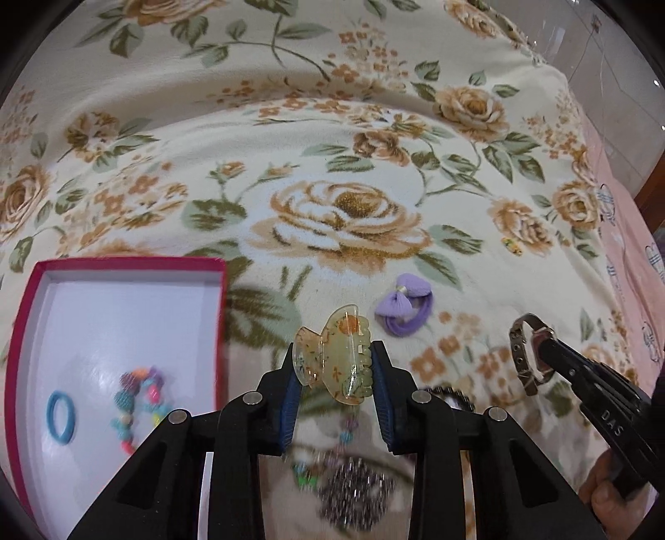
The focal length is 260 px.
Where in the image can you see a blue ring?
[60, 418]

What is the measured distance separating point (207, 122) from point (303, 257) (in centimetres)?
26.4

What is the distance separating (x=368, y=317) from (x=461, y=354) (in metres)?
0.082

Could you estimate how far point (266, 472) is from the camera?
0.118m

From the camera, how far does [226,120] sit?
27.6cm

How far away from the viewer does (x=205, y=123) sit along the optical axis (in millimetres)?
267

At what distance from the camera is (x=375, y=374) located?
0.317 feet

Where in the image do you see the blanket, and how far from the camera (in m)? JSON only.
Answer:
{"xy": [333, 146], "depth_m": 0.290}

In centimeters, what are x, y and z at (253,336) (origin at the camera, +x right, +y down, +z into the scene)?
(-5.7, 3.5, 16.6)

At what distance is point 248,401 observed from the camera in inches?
3.06

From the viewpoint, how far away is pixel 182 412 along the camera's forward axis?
6.9 cm

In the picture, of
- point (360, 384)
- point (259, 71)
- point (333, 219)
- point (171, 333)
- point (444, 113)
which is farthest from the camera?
point (444, 113)

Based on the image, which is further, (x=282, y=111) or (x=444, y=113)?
(x=444, y=113)

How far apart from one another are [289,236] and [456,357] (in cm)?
16.7

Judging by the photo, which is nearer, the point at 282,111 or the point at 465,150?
the point at 282,111

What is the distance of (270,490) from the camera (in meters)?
0.112

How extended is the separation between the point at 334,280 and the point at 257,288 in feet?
0.192

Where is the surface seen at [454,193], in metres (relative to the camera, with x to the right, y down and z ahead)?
(0.154, -0.120, 0.296)

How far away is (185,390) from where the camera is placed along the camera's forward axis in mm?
133
